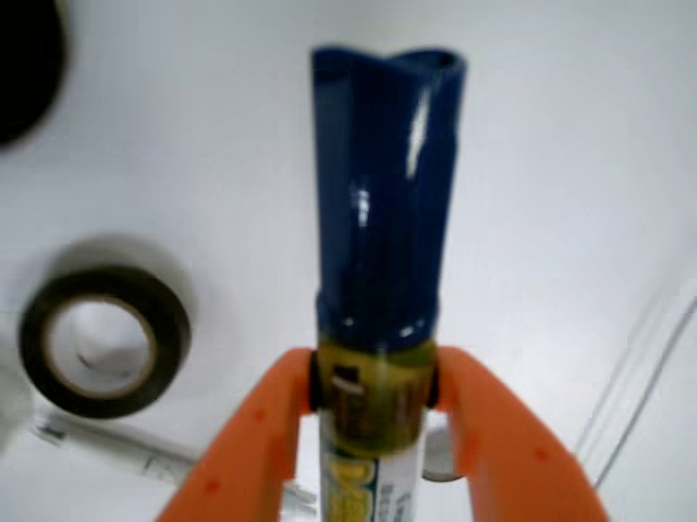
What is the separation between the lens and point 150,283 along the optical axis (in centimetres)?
15.9

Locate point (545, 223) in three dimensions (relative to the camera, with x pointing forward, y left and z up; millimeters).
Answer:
(191, -94, 23)

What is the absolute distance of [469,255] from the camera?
18.9 cm

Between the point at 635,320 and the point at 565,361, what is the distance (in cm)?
4.6

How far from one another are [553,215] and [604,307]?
0.203 ft

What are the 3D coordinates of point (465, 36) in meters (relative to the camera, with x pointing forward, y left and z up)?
(0.163, -0.046, 0.102)

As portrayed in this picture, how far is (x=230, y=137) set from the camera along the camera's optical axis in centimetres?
15.9

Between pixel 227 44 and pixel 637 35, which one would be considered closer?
pixel 227 44

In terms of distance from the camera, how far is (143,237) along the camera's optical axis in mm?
163

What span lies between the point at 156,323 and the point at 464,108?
0.543 feet

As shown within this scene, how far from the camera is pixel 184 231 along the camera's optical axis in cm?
16.5

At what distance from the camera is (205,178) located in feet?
0.530

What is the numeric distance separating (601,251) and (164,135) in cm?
21.9

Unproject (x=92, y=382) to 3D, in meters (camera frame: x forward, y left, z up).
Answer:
(0.163, 0.118, -0.050)

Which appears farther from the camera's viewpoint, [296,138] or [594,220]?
[594,220]

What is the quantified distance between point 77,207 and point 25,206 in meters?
0.020

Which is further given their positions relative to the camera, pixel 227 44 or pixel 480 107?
pixel 480 107

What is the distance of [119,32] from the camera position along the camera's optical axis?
14.2cm

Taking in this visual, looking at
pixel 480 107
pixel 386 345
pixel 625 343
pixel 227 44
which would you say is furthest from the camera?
pixel 625 343

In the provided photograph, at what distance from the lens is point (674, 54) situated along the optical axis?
0.587ft

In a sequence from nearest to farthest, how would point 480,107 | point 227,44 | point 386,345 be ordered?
point 386,345
point 227,44
point 480,107

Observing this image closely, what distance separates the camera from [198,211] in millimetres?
164

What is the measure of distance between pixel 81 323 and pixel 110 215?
0.051 meters
